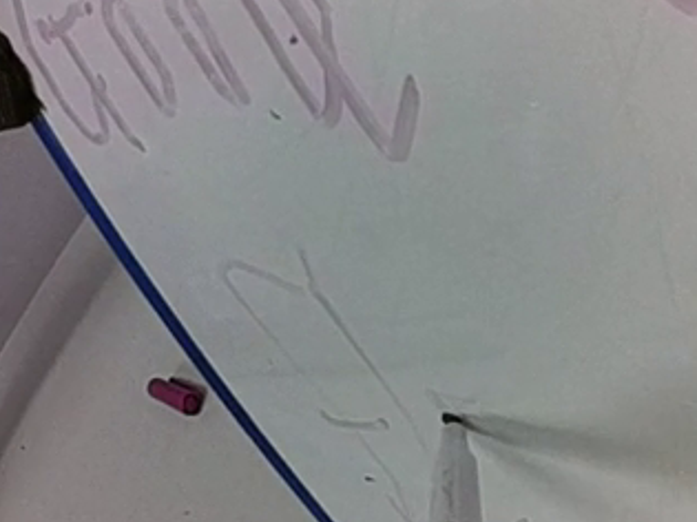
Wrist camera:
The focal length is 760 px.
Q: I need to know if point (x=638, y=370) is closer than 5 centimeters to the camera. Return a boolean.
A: false
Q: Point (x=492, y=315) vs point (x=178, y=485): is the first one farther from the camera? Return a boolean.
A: false
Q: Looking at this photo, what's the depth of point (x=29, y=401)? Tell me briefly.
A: About 51.6 centimeters.
